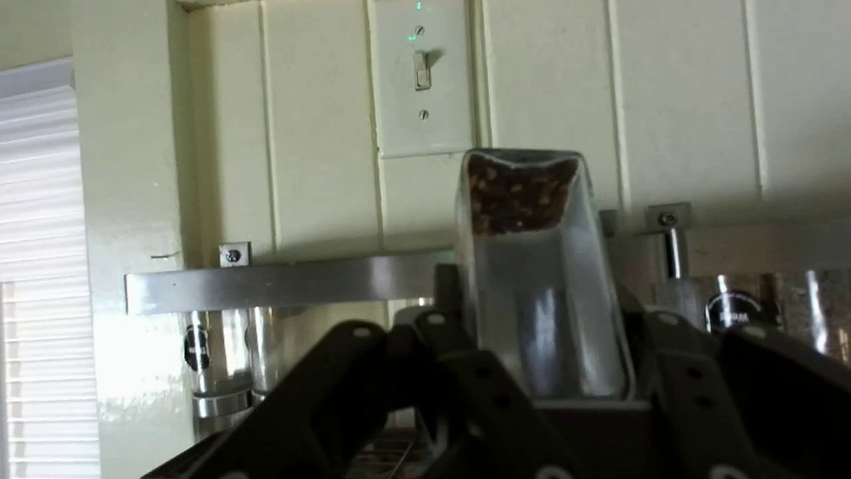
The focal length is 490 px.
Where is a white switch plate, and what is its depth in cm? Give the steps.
Position in the image: (412, 137)
Edge pixels: (373, 79), (471, 74)
Size in the image = sqrt((471 - 373)**2 + (79 - 74)**2) = 98 px
Actual size ~ 7.0 cm
Distance = focal length * actual size / size in the image = 490 * 7.0 / 98 = 35.0 cm
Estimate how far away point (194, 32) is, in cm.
37.3
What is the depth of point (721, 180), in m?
0.312
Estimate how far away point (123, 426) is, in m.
0.352
